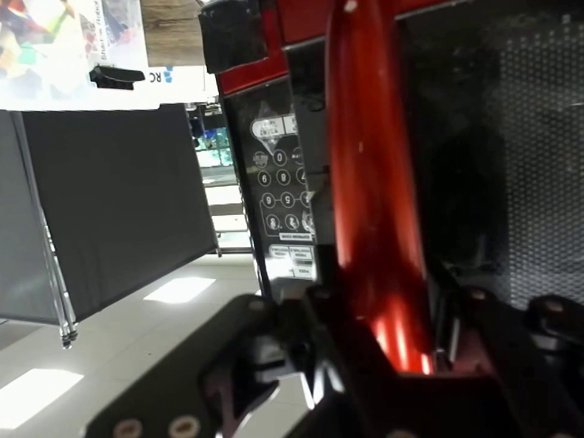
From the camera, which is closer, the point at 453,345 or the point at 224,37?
the point at 453,345

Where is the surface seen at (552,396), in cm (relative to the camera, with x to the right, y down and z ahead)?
(4.6, 3.2, 7.9)

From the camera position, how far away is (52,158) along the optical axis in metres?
1.322

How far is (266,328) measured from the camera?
114 mm

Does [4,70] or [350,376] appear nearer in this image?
[350,376]

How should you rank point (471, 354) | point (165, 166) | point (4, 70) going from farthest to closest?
point (165, 166) > point (4, 70) > point (471, 354)

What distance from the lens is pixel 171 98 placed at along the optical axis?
128.9 centimetres

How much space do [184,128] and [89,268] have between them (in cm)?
70.5

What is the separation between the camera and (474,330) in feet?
0.344

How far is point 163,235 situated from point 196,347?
5.572ft

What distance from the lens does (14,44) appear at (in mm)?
811

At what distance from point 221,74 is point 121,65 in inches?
27.58

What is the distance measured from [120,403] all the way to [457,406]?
66 mm

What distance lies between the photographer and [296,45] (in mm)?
249

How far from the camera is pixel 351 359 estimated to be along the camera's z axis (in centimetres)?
9.1

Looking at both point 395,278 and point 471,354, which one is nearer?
point 471,354

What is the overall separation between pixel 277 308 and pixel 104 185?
150.6 cm

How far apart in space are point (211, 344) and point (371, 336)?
3.7 cm

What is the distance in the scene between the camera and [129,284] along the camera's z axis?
158.1 centimetres

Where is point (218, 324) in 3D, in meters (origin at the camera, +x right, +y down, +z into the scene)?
(-0.018, 0.027, 0.112)

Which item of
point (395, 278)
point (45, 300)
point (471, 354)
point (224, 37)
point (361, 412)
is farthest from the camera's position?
point (45, 300)

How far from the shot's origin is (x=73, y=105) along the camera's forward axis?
858 mm

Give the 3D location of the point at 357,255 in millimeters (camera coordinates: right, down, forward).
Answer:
(21, 12, 141)
